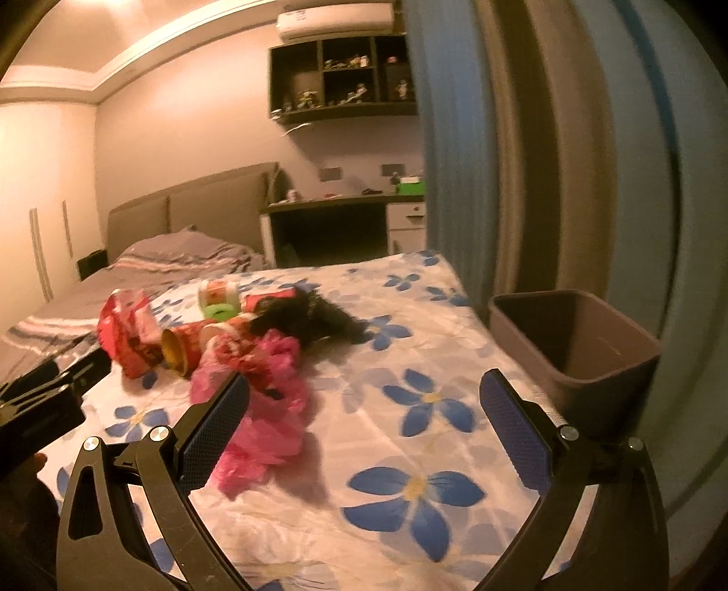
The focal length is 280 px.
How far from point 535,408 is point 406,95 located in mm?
2065

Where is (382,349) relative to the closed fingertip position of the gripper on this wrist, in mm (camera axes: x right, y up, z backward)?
(25, -35, -256)

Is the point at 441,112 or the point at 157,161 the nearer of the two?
the point at 441,112

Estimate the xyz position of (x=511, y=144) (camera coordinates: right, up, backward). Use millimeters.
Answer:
(290, 300, -438)

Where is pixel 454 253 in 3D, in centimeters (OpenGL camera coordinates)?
(33.6, 16.3, -99.6)

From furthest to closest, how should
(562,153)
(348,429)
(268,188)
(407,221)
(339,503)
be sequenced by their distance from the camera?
(268,188) > (407,221) > (562,153) > (348,429) > (339,503)

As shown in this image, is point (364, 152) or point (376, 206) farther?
point (364, 152)

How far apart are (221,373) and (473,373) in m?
0.276

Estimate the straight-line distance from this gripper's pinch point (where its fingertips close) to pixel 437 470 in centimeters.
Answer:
14.2

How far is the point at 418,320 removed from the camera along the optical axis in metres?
0.457

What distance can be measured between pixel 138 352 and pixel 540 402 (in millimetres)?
555

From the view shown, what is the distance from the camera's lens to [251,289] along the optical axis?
661mm

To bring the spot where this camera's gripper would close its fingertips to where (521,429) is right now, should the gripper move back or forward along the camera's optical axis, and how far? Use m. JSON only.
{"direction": "back", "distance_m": 0.059}

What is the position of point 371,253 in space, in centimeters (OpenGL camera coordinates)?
(5.1, 27.2, -174.1)

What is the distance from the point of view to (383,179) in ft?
6.433

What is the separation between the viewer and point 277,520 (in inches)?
6.25

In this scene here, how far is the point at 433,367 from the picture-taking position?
0.337m

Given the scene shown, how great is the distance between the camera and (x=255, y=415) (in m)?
0.197

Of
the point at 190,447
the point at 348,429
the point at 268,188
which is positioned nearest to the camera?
the point at 190,447

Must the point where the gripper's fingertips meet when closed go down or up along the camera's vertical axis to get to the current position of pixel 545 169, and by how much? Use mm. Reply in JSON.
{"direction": "up", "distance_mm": 282}

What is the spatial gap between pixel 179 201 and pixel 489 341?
7.588 ft

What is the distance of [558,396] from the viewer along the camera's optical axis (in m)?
0.227

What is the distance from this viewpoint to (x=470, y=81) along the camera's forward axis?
56.3cm

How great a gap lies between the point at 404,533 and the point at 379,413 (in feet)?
0.433

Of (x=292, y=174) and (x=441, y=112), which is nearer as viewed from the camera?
(x=441, y=112)

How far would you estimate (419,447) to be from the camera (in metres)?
0.223

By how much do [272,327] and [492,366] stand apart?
28.4 centimetres
